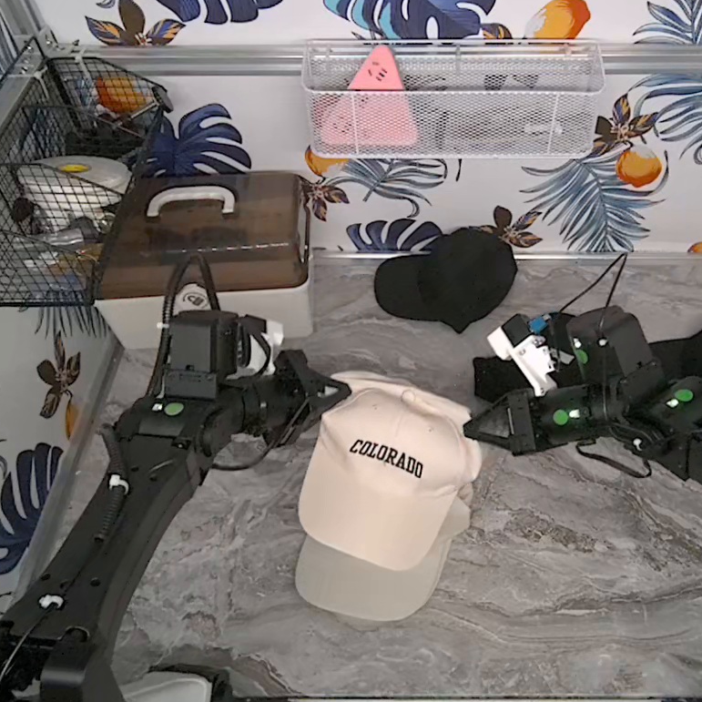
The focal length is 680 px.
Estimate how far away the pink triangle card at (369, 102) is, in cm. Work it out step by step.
Physical size ≈ 11.9 cm
Endpoints: (369, 55), (369, 148)
Size in the image = 148 - 55 = 93 px
Depth = focal length · physical size / size in the image = 680 · 11.9 / 93 = 87.0 cm
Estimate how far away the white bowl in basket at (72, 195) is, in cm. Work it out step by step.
Physical size ≈ 12.3 cm
Endpoints: (21, 195), (122, 195)
Size in the image = 122 - 21 = 101 px
Depth = focal length · physical size / size in the image = 680 · 12.3 / 101 = 82.8 cm
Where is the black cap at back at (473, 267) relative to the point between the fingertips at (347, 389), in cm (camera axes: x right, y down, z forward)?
17.6, -18.3, 38.3
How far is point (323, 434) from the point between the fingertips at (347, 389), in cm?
6.2
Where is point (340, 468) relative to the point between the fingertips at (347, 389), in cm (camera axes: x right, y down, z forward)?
-0.2, 8.4, -5.1
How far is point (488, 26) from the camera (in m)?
0.931
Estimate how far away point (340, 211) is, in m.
1.194
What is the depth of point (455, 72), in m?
0.945
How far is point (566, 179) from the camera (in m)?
1.143
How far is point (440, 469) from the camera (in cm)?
75.3
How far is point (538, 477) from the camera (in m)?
0.967
